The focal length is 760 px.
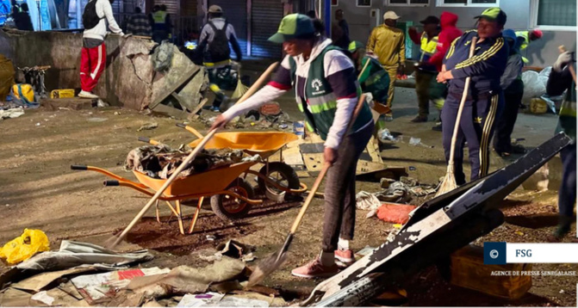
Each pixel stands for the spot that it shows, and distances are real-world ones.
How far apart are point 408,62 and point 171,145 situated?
338 inches

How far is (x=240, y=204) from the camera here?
7027mm

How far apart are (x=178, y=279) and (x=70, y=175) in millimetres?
3916

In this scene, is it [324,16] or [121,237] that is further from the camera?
[324,16]

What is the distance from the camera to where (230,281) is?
203 inches

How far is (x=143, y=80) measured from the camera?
41.2ft

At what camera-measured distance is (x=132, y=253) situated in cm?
595

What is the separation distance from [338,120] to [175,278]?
154 centimetres

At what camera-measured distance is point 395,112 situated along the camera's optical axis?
13.1m

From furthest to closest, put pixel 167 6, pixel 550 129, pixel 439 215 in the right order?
pixel 167 6 > pixel 550 129 > pixel 439 215

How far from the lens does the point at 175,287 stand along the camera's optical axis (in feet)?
16.6

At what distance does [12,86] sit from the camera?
13367 mm

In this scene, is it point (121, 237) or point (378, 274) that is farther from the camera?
point (121, 237)

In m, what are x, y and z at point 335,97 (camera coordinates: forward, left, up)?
(5.20, -0.32, 0.39)

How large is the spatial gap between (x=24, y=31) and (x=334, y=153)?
11.0m

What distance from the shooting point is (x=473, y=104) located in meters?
7.27

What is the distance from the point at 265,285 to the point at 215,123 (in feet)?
3.96

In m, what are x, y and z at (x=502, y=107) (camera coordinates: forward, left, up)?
(7.39, -2.07, 0.45)

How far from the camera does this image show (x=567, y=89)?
628cm

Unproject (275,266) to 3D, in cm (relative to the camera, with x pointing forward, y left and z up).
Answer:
(494, 9, -73)

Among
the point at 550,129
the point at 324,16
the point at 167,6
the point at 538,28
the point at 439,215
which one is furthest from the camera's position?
the point at 167,6

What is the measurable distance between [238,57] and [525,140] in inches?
199

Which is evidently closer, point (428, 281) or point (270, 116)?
point (428, 281)
